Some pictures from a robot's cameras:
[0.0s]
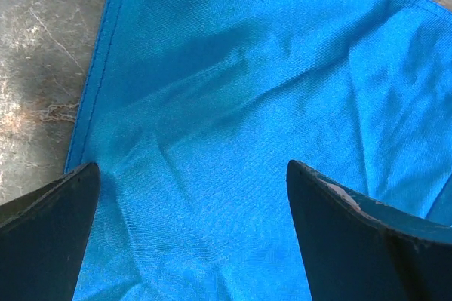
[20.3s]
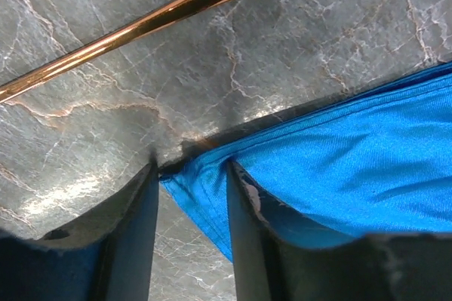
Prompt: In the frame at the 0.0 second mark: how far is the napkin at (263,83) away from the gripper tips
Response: about 56 millimeters

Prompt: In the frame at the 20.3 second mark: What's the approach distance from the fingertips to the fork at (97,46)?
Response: about 11 millimeters

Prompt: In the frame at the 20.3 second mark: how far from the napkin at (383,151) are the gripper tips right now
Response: about 86 millimeters

